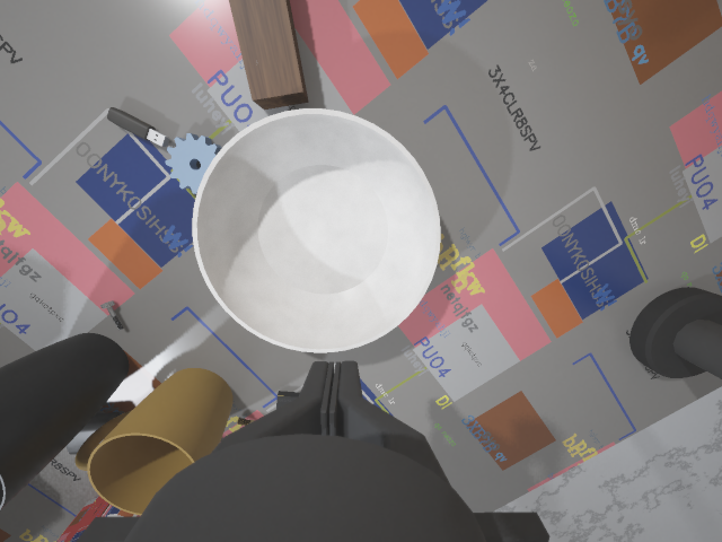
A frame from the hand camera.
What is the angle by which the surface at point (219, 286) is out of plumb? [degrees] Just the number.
10

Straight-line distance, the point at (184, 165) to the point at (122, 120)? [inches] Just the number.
2

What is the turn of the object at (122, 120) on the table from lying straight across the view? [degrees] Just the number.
28

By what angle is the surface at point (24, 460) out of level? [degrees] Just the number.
89

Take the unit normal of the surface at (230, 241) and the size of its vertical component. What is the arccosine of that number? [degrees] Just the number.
49

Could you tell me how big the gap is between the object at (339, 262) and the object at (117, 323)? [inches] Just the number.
5

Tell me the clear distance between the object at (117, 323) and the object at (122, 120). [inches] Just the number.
6

